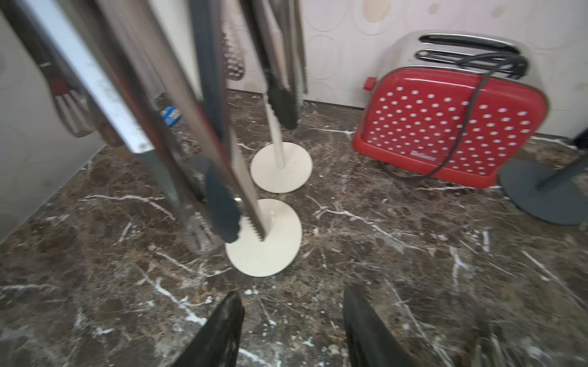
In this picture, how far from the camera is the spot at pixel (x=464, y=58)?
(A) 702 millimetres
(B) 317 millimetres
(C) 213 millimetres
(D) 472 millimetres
B
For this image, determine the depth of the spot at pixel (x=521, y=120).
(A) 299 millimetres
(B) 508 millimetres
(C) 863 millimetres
A
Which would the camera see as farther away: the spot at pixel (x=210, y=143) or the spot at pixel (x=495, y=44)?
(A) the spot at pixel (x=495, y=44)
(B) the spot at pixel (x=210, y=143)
A
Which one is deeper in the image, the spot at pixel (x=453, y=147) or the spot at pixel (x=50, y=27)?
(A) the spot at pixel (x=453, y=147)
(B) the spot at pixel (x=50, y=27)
A
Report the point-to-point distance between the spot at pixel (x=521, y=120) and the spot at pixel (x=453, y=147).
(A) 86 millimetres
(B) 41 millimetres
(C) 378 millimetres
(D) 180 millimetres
A
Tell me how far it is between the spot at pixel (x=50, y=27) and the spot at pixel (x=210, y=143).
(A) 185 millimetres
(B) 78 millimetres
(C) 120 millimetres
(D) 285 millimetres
B
